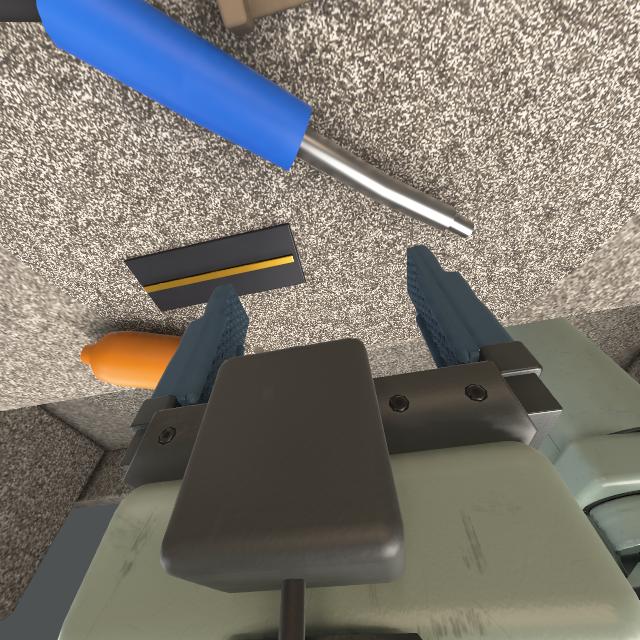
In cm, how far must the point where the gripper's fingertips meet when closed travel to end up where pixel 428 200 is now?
14.6

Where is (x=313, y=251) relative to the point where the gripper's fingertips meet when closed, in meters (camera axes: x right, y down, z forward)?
(-0.008, -0.054, 0.137)

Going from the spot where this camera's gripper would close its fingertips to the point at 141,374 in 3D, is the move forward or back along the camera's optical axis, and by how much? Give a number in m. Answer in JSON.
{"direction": "forward", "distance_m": 0.160}

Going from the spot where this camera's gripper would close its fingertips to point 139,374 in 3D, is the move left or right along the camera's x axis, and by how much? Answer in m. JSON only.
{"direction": "left", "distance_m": 0.206}

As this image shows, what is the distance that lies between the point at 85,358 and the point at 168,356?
0.337ft

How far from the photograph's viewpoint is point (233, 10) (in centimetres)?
16.0

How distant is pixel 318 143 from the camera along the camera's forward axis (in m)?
0.205

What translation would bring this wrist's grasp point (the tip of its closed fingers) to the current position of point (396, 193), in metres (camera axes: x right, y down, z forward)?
(0.062, -0.085, 0.070)

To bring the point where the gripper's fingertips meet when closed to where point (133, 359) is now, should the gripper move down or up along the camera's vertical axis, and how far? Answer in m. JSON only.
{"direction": "down", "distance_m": 0.063}

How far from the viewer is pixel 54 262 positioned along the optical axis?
294mm

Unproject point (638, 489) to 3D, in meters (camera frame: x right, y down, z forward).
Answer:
(0.600, 0.319, 0.524)

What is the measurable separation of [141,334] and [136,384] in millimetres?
59

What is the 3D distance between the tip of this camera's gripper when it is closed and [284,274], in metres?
0.156

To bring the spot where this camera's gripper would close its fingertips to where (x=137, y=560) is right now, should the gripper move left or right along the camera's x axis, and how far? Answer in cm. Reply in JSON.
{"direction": "left", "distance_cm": 3.5}

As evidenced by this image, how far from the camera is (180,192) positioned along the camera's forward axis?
0.253 metres

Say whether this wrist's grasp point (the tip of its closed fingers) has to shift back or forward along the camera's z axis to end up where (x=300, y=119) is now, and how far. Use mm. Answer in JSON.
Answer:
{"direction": "forward", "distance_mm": 30}

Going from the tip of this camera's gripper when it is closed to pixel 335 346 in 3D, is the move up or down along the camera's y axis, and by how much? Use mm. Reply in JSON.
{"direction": "down", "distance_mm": 24}

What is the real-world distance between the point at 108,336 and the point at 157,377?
0.257ft

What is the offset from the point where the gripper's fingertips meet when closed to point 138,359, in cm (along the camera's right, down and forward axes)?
(-20.6, 6.3, 15.8)

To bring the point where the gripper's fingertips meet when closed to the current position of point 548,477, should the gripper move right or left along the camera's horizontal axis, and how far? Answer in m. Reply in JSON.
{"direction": "right", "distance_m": 0.040}
